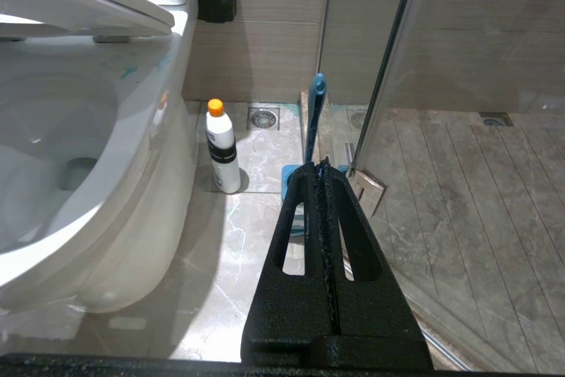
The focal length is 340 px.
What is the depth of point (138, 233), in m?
0.59
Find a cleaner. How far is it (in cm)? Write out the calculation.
Position in the image: (222, 149)
Edge pixels: (208, 148), (235, 143)
Size in the image = √((235 − 208)² + (148 − 143)²) = 27 px
Physical size ≈ 6.2 cm
Depth = focal length × physical size / size in the image = 340 × 6.2 / 27 = 78.1 cm
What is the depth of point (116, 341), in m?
0.68
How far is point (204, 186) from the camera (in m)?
0.92
